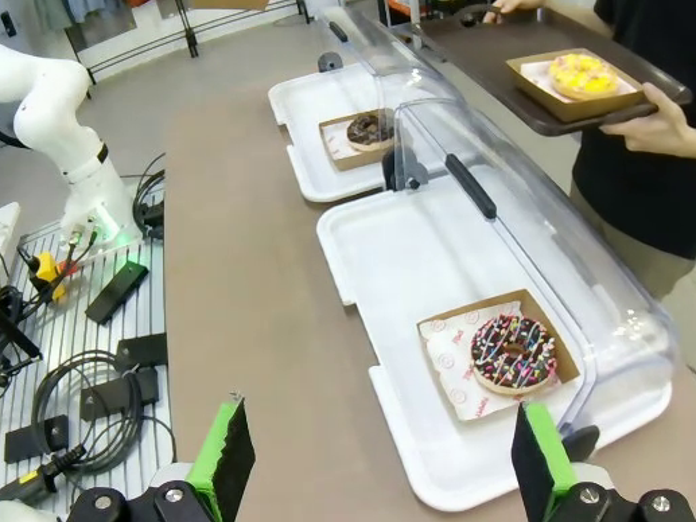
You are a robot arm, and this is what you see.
(1) Distance of the table at column 264, row 346 from the lens, in millimetres? No need to be exact.
Solution: 594 millimeters
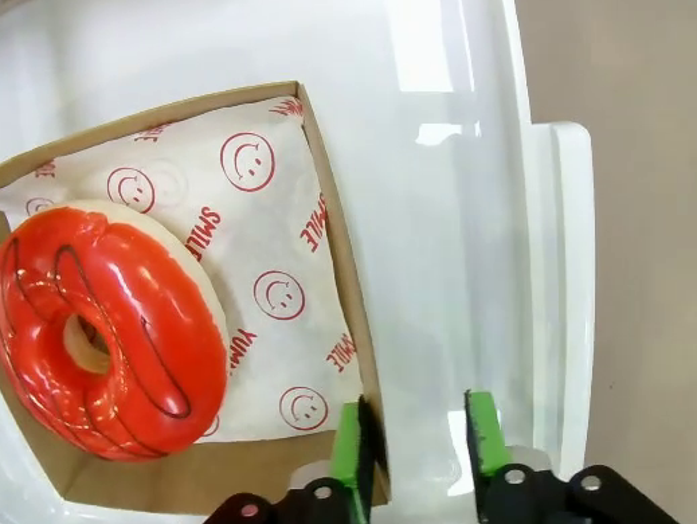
(2) Distance of the brown cardboard tray at column 335, row 226 from the lens, in millimetres? No need to be exact.
Solution: 140 millimeters
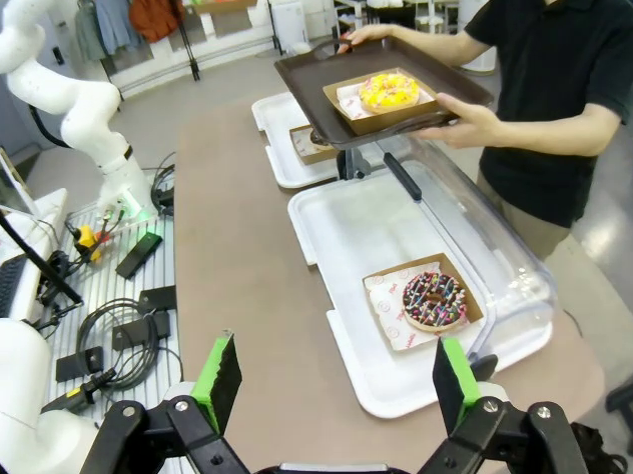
(3) Distance of the brown serving tray at column 443, row 84 from the lens, in millimetres? No need to be exact.
Solution: 574 millimeters
